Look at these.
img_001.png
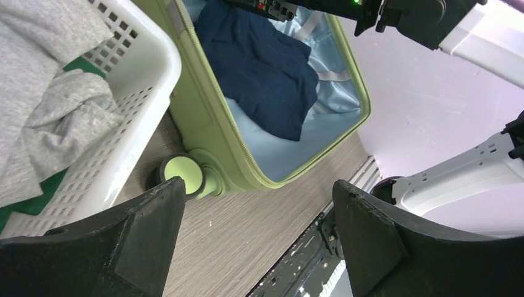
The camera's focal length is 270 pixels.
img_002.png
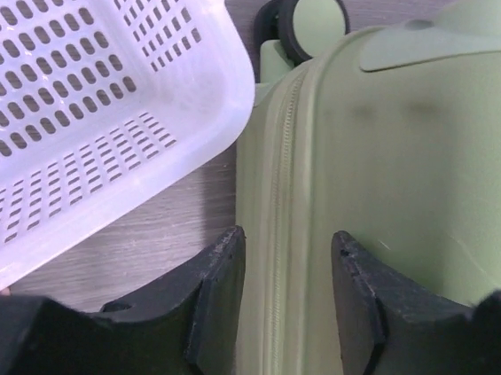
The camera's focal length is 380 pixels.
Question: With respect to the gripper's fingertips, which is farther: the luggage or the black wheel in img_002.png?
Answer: The black wheel

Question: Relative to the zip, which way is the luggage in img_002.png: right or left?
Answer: Right

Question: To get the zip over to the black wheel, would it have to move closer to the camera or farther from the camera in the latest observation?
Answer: Farther

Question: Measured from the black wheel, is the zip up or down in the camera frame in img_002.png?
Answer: Down

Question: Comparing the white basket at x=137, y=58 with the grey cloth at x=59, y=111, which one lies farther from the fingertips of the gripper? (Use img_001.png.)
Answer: The white basket

